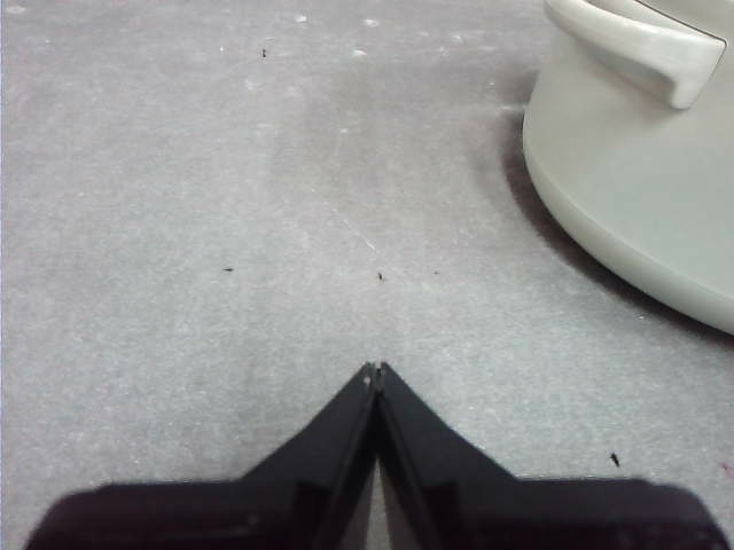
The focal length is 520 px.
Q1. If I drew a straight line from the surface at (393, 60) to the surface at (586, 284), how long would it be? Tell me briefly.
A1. ~26.3cm

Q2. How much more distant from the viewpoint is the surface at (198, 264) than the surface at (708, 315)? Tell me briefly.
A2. 3.5cm more distance.

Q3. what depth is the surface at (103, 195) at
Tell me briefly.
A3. Depth: 27.5cm.

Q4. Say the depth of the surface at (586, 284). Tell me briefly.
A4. Estimated at 26.1cm.

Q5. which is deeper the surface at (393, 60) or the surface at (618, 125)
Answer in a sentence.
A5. It would be the surface at (393, 60).

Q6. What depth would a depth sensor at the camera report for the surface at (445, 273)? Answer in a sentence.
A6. It's 25.8cm away.

